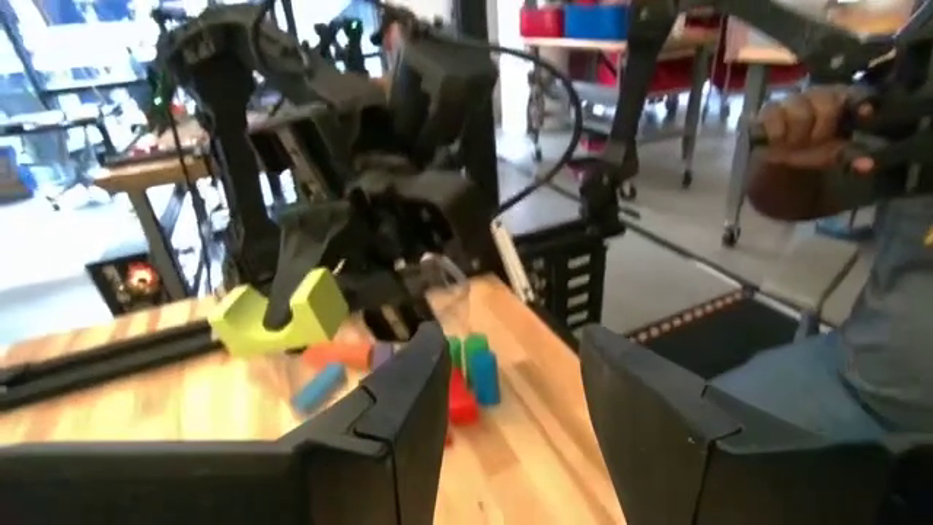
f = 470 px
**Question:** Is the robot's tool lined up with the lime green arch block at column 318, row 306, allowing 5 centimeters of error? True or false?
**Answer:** false

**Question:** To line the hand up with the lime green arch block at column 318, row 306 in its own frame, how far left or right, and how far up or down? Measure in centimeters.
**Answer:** left by 9.3, down by 5.2

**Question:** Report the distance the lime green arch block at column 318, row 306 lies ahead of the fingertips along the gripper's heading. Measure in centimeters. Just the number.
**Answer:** 13.6

